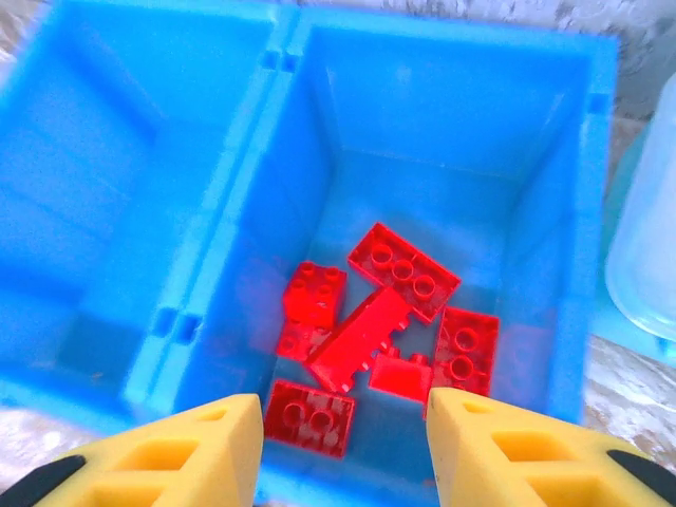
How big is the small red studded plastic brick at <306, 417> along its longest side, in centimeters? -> About 4.9 centimetres
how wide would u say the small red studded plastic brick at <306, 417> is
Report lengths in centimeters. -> About 3.2 centimetres
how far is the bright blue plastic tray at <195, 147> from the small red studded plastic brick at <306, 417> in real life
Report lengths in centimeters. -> About 21.9 centimetres
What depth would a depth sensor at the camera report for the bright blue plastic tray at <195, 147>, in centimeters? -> About 32.2 centimetres
